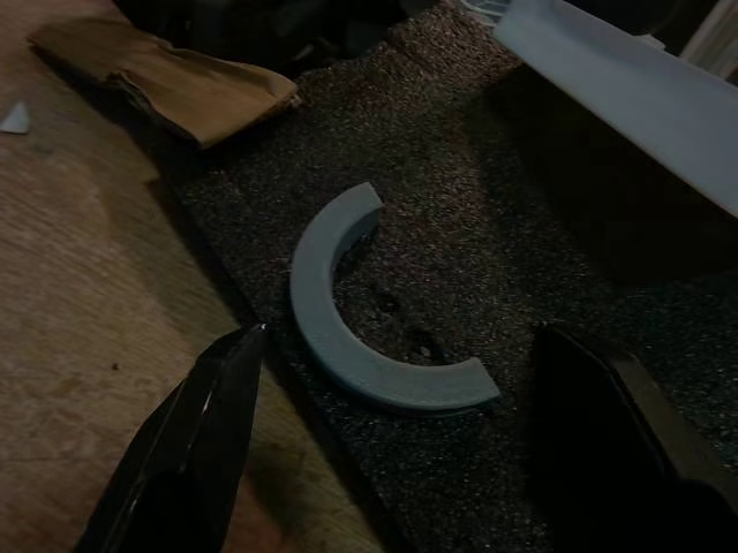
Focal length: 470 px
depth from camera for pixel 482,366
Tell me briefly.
Relative to the camera, pixel 482,366 sits at a depth of 10 centimetres.
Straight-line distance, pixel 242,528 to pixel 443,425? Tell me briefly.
The straight-line distance between pixel 242,528 and pixel 443,425 is 4 centimetres.
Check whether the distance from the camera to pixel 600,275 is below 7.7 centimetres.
No.
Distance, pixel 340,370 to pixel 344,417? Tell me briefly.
The estimated distance from pixel 344,417 to pixel 340,370 is 1 centimetre.
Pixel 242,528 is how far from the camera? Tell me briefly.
Measured from the camera, pixel 242,528 is 9 centimetres away.
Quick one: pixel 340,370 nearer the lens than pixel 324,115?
Yes.
